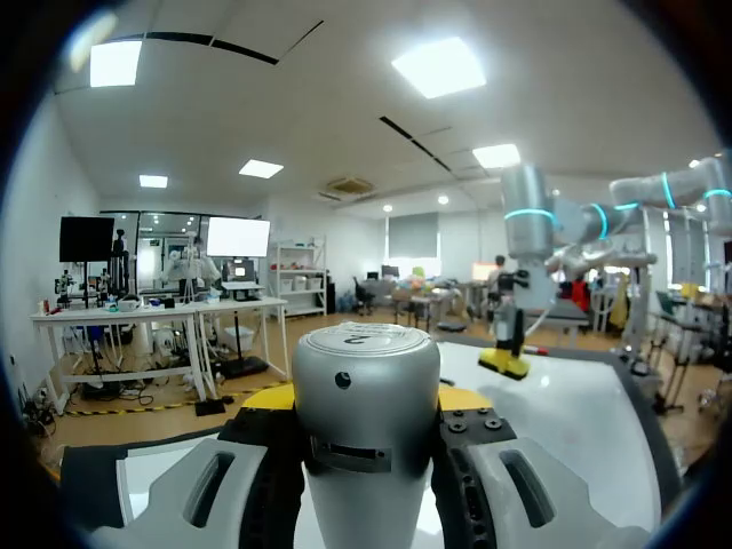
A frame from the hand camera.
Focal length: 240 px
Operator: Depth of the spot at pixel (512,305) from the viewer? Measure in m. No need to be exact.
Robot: 0.4 metres
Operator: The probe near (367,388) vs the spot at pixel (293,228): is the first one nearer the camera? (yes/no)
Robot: yes
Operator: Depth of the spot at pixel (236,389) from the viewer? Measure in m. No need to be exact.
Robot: 1.7 metres
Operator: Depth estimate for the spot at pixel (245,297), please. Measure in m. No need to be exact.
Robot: 2.0 metres
